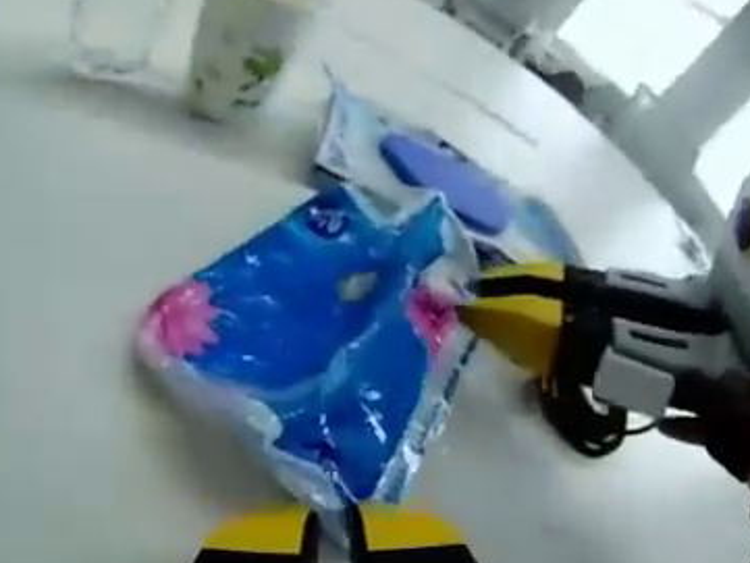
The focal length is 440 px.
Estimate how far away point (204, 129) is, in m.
0.215
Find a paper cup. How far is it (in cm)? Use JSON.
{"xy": [246, 46], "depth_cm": 18.1}
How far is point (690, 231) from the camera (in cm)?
114.3
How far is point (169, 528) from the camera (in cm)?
11.5
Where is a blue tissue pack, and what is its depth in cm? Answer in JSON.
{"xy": [308, 337], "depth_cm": 16.1}
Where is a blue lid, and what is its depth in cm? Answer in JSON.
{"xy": [433, 171], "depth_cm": 27.3}
